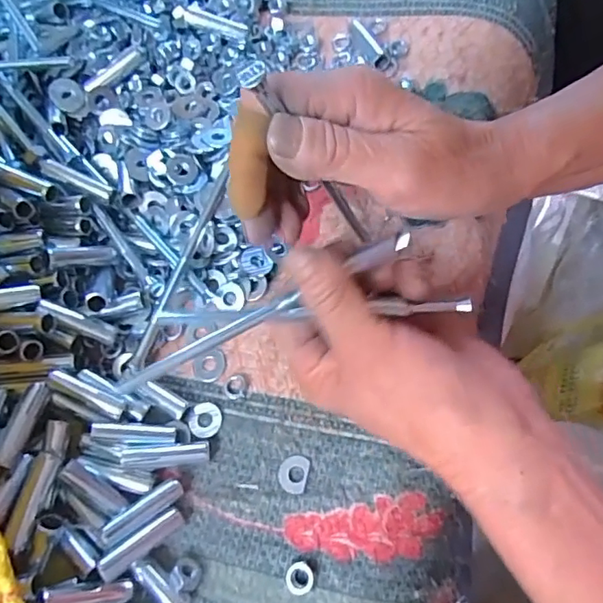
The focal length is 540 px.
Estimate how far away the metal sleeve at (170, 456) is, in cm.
27.4
